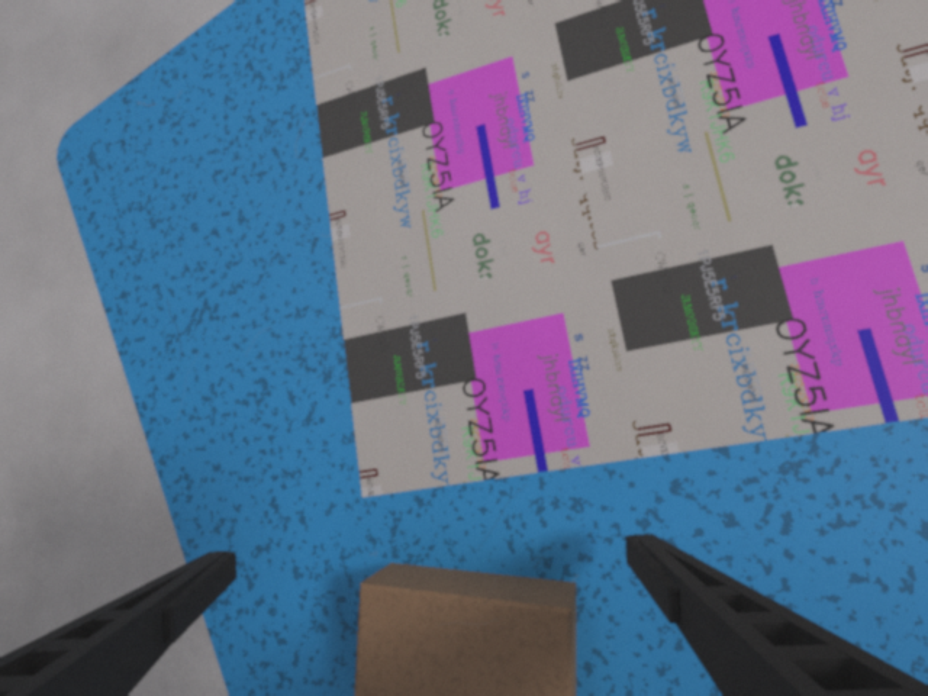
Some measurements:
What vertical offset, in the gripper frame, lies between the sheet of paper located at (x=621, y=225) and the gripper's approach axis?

up 7.8 centimeters

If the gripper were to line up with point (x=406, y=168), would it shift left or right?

left

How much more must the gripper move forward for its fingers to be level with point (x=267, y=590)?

3.7 centimeters

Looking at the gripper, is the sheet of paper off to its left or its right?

right

